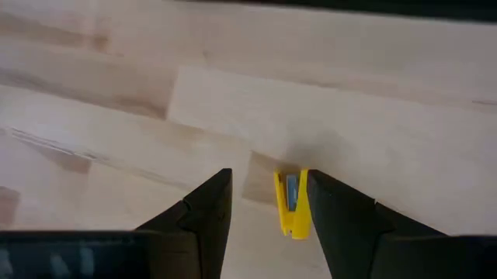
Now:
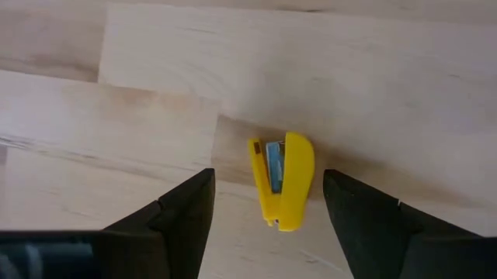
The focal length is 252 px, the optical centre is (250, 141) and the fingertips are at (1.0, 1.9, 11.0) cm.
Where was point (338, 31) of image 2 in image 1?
[343, 101]
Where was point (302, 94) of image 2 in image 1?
[315, 142]
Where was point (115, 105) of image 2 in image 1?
[176, 138]
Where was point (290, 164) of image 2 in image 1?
[302, 190]
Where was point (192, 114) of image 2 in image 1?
[233, 149]
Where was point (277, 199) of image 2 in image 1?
[292, 215]
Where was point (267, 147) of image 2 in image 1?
[287, 178]
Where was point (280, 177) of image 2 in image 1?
[295, 200]
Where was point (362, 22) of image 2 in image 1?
[361, 97]
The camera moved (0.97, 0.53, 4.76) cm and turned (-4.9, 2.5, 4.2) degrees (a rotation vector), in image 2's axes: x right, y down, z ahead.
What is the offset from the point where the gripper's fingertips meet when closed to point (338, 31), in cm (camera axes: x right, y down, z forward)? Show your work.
Match in image 1: (343, 101)
Lens distortion: small
With the camera's turn undone = (343, 101) rotated by (4.9, -2.5, -4.2) degrees = (328, 73)
Parallax in y = 73 - 31 = 42 px
Pixels from centre = 73 - 141 = -68 px
Depth = (focal length * move down - pixels from centre * move ahead) / parallax = (252 * 0.53 - (-68) * 4.76) / 42 = (133.56 - (-323.68)) / 42 = 457.24 / 42 = 10.9 cm
Right of the camera = (x - centre x) * depth / focal length = (338 - 250) * 10.9 / 252 = 3.8 cm
Down from the camera = (y - centre y) * depth / focal length = (31 - 141) * 10.9 / 252 = -4.8 cm
Offset = (right, down, depth) - fingertips = (3.8, -4.8, 10.9) - (1.0, 1.9, 11.0) = (2.8, -6.7, -0.1) cm
Would the fingertips close on that exact spot? no
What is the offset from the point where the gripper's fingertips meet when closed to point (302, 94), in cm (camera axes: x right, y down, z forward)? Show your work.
Match in image 1: (315, 142)
Lens distortion: small
With the camera's turn undone = (315, 142) rotated by (4.9, -2.5, -4.2) degrees = (303, 116)
Parallax in y = 116 - 94 = 22 px
Pixels from centre = 116 - 141 = -25 px
Depth = (focal length * move down - pixels from centre * move ahead) / parallax = (252 * 0.53 - (-25) * 4.76) / 22 = (133.56 - (-119)) / 22 = 252.56 / 22 = 11.5 cm
Right of the camera = (x - centre x) * depth / focal length = (302 - 250) * 11.5 / 252 = 2.4 cm
Down from the camera = (y - centre y) * depth / focal length = (94 - 141) * 11.5 / 252 = -2.1 cm
Offset = (right, down, depth) - fingertips = (2.4, -2.1, 11.5) - (1.0, 1.9, 11.0) = (1.4, -4.0, 0.5) cm
Would the fingertips close on that exact spot? no
